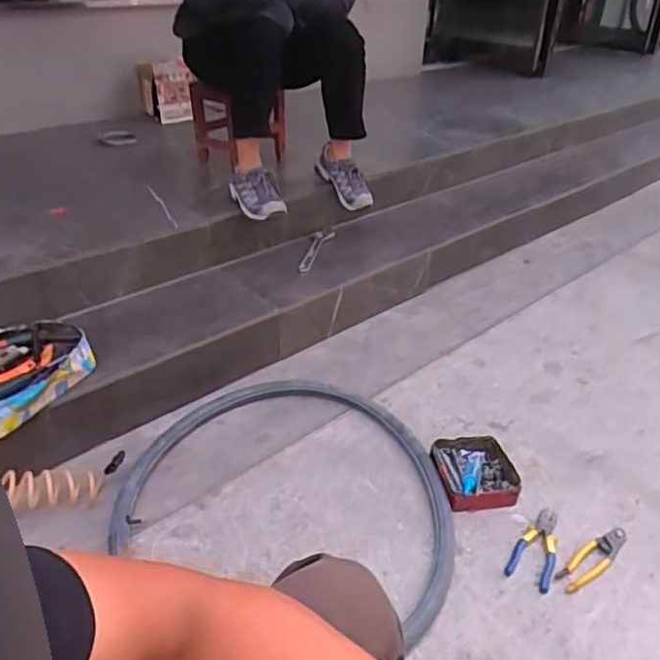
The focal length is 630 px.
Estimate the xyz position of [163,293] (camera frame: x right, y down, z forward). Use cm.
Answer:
(-42.8, -9.5, 161.0)

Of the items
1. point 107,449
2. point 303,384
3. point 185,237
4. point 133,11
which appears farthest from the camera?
point 133,11

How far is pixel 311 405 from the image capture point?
1489 mm

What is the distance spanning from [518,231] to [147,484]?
149.9cm

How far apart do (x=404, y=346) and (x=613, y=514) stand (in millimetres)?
646

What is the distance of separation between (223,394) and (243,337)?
5.78 inches

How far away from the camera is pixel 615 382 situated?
1.588 meters

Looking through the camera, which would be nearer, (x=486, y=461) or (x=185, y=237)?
(x=486, y=461)

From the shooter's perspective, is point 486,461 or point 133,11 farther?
point 133,11

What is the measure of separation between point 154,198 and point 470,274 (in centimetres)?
101.9

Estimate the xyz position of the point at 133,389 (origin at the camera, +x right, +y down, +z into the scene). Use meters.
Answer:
(-0.440, 0.132, 1.402)

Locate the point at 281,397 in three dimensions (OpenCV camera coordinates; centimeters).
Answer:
(-11.7, 16.4, 151.3)

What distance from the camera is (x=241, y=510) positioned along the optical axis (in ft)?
4.041

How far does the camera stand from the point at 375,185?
2079mm

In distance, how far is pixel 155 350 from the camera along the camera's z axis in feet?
4.709

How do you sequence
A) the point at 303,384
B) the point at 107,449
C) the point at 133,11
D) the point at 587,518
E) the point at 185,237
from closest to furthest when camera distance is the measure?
the point at 587,518 < the point at 107,449 < the point at 303,384 < the point at 185,237 < the point at 133,11

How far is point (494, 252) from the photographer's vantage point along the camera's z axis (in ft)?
7.025

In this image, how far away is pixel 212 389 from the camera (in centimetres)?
149.9

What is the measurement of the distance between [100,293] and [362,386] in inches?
29.19

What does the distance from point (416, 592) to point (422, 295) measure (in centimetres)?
102.4

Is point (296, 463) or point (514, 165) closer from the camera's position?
point (296, 463)

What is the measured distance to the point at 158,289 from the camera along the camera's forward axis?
1639mm

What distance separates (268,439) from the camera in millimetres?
1421
